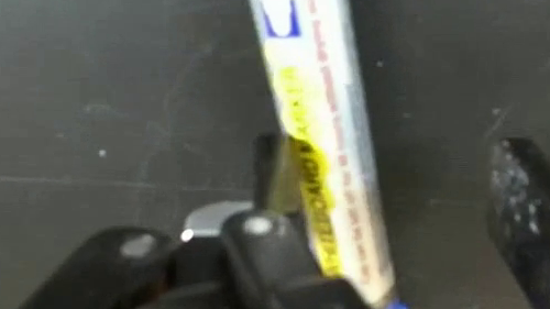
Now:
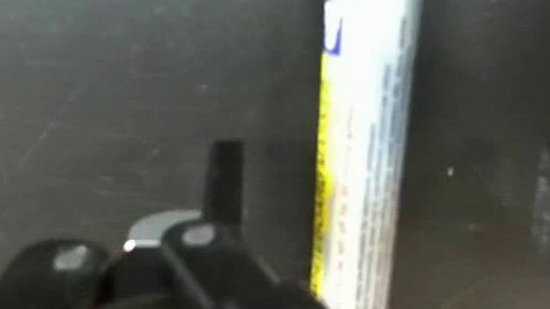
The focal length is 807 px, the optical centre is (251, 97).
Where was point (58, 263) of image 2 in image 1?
on the gripper
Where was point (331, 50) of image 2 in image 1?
moved
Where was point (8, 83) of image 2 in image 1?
out of view
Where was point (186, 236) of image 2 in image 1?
on the gripper
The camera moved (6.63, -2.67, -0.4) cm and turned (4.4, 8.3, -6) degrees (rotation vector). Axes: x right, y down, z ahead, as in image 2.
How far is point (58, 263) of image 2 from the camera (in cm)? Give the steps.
Same point in image 1: it moves with the camera, so can't triangulate
Depth ≈ 11.3 cm
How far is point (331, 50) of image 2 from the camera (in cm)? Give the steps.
Same point in image 1: it moved, so can't triangulate
Depth ≈ 16.7 cm
